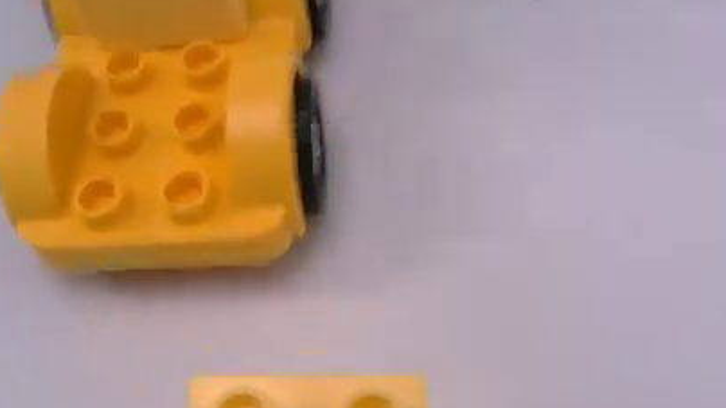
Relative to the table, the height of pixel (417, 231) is 0 millimeters.
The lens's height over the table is 121 millimeters.
